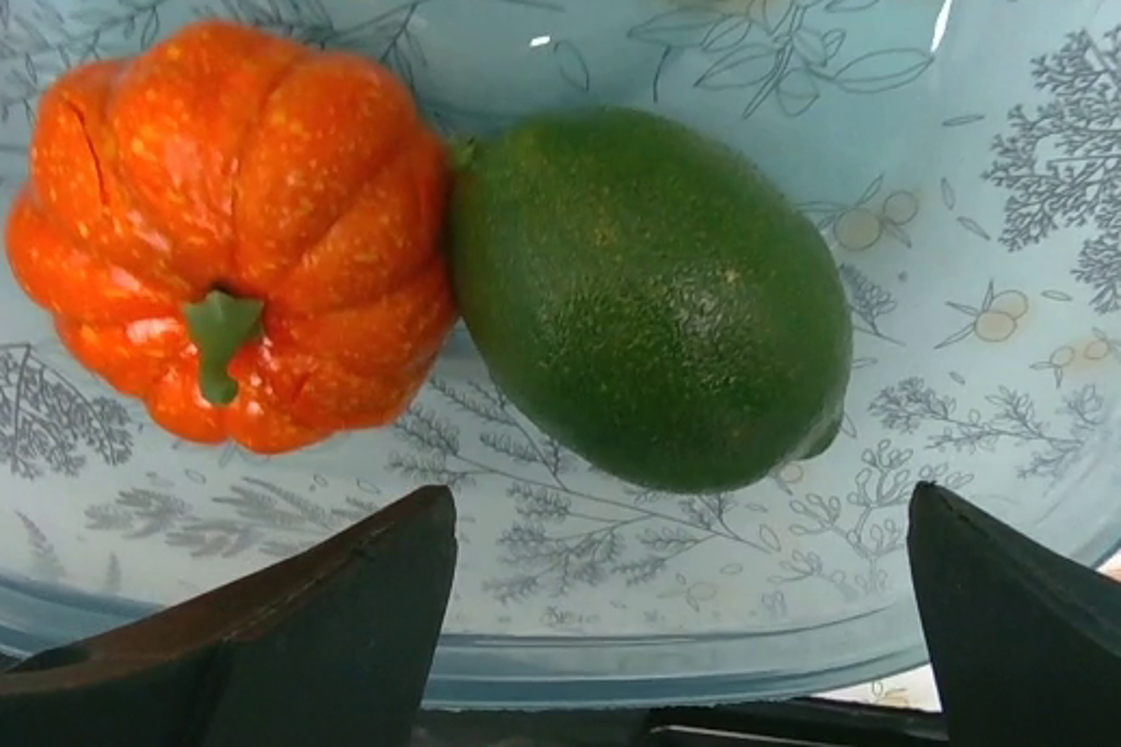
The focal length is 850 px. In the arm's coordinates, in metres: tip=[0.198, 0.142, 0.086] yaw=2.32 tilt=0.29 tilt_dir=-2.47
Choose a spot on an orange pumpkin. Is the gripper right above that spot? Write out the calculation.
Orange pumpkin: pixel (223, 232)
Where the gripper would land: (680, 465)
Offset right in the picture ≈ -0.074 m
Offset up in the picture ≈ 0.045 m
Picture right, in the arm's axes = (cos(yaw), sin(yaw)) = (cos(2.32), sin(2.32)) = (-0.681, 0.732)
Picture up, in the arm's axes = (-sin(yaw), cos(yaw)) = (-0.732, -0.681)
Move = offset right · picture right + offset up · picture up = -0.074 · (-0.681, 0.732) + 0.045 · (-0.732, -0.681) = (0.017, -0.085) m
Target = tip + move = (0.198, 0.142) + (0.017, -0.085) = (0.215, 0.057) m
Distance to move = √(0.017² + (-0.085)²) = 0.087 m
Lined up (within 0.02 m)? 0.087 ≥ 0.02, so no
